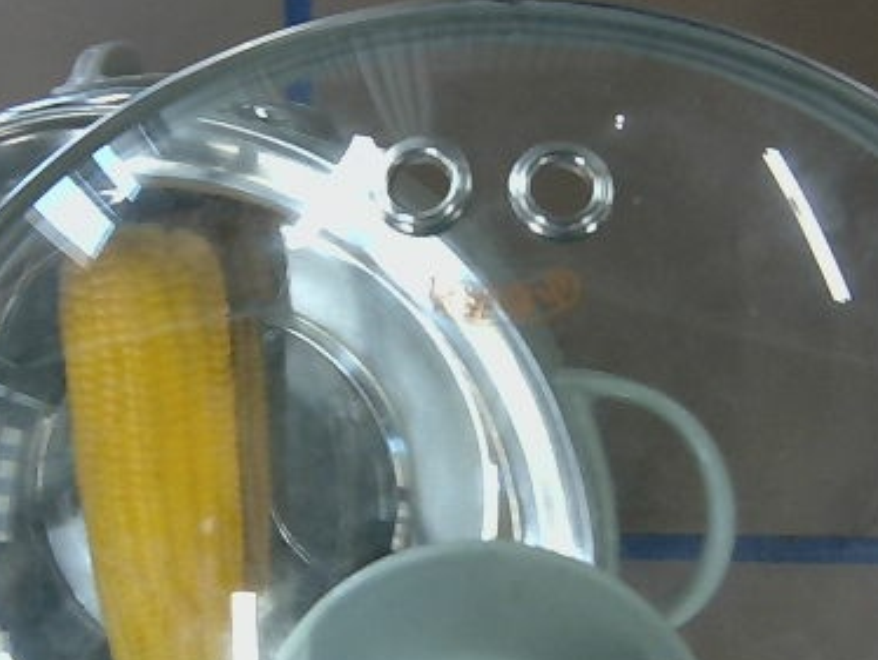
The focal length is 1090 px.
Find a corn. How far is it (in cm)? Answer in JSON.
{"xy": [146, 334], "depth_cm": 24.1}
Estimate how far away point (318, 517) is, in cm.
29.0
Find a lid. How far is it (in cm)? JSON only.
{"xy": [461, 348], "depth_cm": 26.3}
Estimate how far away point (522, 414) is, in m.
0.270
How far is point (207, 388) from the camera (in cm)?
25.9
